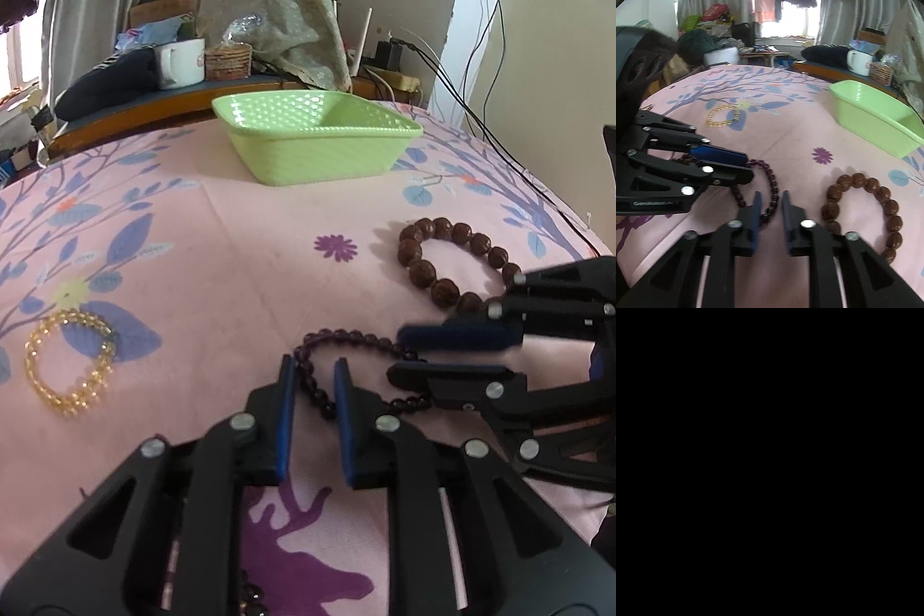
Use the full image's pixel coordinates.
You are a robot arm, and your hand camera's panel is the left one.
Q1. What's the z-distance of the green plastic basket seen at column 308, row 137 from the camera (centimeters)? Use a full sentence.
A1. The green plastic basket seen at column 308, row 137 is at a depth of 17.7 centimeters.

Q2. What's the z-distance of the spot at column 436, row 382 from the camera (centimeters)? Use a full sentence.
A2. The spot at column 436, row 382 is at a depth of 11.0 centimeters.

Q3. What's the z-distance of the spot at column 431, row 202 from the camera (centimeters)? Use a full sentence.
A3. The spot at column 431, row 202 is at a depth of 22.6 centimeters.

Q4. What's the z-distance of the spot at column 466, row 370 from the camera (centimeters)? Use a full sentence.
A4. The spot at column 466, row 370 is at a depth of 10.4 centimeters.

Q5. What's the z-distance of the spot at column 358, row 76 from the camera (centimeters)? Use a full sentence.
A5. The spot at column 358, row 76 is at a depth of 44.9 centimeters.

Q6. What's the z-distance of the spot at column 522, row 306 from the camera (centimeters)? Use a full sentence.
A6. The spot at column 522, row 306 is at a depth of 10.8 centimeters.

